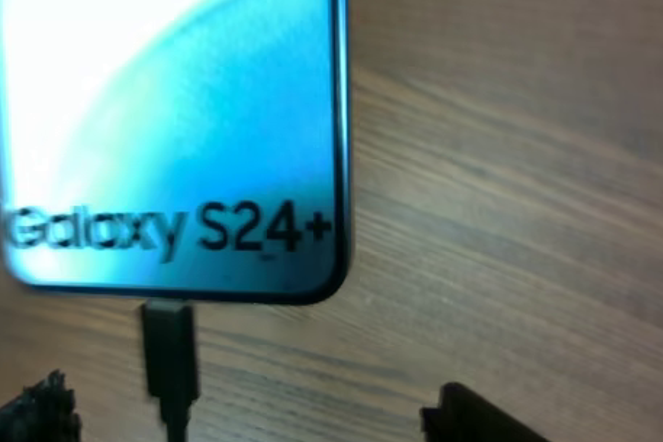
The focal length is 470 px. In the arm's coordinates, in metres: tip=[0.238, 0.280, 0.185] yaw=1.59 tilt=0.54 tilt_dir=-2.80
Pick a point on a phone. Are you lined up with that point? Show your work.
Phone: at (169, 74)
Where the gripper would land: (325, 318)
Error right in the image: about -0.014 m
Error up in the image: about 0.062 m
Image right, in the arm's axes = (cos(yaw), sin(yaw)) = (cos(1.59), sin(1.59)) = (-0.019, 1.000)
Image up, in the arm's axes = (-sin(yaw), cos(yaw)) = (-1.000, -0.019)
Move = error right * image right + error up * image up = -0.014 * (-0.019, 1.000) + 0.062 * (-1.000, -0.019) = (-0.062, -0.015) m
Target = tip + move = (0.238, 0.280) + (-0.062, -0.015) = (0.176, 0.265) m
Distance to move = sqrt((-0.062)^2 + (-0.015)^2) = 0.064 m
Lined up (within 0.02 m)? 0.064 >= 0.02, so no
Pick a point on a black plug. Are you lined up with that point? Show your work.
Black plug: at (169, 323)
Where the gripper would land: (325, 318)
Error right in the image: about -0.020 m
Error up in the image: about 0.015 m
Image right, in the arm's axes = (cos(yaw), sin(yaw)) = (cos(1.59), sin(1.59)) = (-0.019, 1.000)
Image up, in the arm's axes = (-sin(yaw), cos(yaw)) = (-1.000, -0.019)
Move = error right * image right + error up * image up = -0.020 * (-0.019, 1.000) + 0.015 * (-1.000, -0.019) = (-0.015, -0.020) m
Target = tip + move = (0.238, 0.280) + (-0.015, -0.020) = (0.223, 0.260) m
Distance to move = sqrt((-0.015)^2 + (-0.020)^2) = 0.025 m
Lined up (within 0.02 m)? 0.025 >= 0.02, so no
